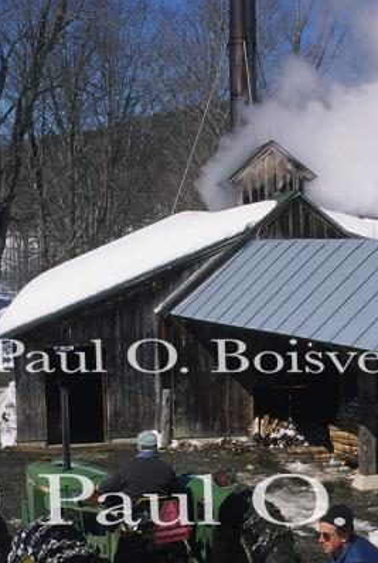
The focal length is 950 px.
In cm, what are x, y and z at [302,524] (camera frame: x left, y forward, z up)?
(-151, 1244, -323)

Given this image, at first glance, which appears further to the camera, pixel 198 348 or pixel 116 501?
pixel 198 348

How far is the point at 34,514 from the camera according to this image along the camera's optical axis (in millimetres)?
9394

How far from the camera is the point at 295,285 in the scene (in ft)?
52.2

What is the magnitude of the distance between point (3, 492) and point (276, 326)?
4955 mm

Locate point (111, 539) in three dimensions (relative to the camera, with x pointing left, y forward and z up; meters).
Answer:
(0.65, 7.77, -2.15)

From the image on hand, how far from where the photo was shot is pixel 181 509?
7592mm

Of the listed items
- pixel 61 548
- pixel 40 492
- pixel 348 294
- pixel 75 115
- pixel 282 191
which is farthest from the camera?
pixel 75 115

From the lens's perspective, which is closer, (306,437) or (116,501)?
(116,501)

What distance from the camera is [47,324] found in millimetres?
17971

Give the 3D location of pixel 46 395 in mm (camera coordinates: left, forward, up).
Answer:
(2796, 18440, -2228)

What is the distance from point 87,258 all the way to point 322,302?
1114cm

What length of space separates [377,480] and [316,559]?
403 centimetres

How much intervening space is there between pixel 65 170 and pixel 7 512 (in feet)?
120

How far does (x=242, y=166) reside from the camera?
76.3 feet

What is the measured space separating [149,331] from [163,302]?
0.66 metres

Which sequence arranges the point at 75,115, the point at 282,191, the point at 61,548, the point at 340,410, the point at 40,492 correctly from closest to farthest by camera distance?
the point at 61,548 → the point at 40,492 → the point at 340,410 → the point at 282,191 → the point at 75,115

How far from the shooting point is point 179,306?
18.3 meters

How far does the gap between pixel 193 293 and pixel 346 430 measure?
13.1 feet

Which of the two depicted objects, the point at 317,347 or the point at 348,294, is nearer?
the point at 348,294

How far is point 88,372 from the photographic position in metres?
19.0

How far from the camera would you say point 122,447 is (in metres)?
18.4

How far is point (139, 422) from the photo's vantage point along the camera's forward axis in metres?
18.7
